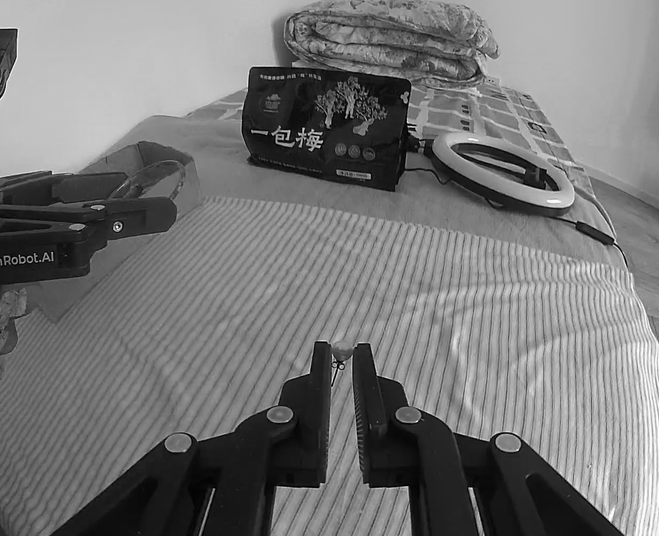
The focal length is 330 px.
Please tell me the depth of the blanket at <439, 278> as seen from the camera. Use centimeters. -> 29.9
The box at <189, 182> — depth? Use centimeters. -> 36.2
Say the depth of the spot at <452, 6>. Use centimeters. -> 74.9
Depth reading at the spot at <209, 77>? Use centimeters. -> 79.0
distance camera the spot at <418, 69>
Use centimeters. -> 93.2
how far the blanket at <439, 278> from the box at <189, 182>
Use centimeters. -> 30.5
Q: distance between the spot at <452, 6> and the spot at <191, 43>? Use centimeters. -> 81.1
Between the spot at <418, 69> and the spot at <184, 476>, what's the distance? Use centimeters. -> 117.9
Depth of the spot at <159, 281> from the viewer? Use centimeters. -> 29.7
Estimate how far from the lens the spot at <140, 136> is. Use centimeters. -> 58.6
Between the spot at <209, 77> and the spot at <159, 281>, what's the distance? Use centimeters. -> 77.2
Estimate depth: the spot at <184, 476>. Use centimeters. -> 5.1
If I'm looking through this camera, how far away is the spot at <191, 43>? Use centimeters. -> 66.9
